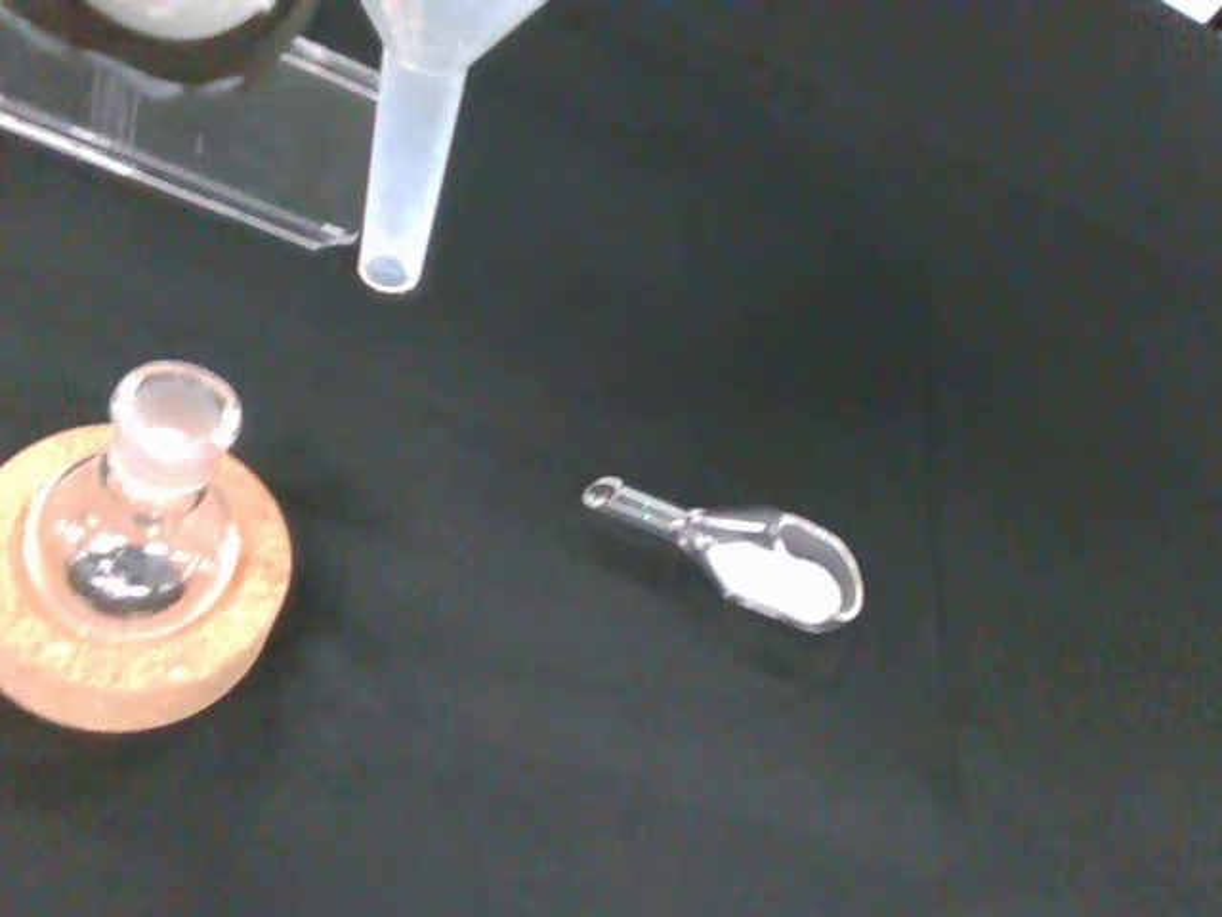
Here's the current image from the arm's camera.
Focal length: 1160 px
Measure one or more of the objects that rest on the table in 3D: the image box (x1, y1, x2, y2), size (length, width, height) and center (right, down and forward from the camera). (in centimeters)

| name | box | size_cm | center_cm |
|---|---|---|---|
| glass weighing scoop | [582, 478, 865, 632] | [10.7, 2.8, 2.2] | [4.2, 3.3, 41.4] |

